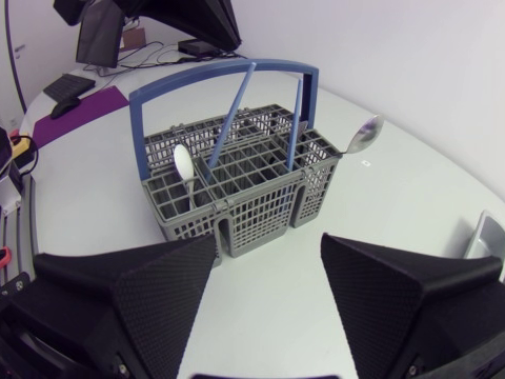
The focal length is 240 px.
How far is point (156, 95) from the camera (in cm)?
17.6
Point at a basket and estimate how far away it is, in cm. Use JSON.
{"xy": [251, 198], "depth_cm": 22.9}
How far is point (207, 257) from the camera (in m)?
0.104
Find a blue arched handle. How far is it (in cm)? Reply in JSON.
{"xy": [202, 73], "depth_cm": 18.8}
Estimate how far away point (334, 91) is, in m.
0.754
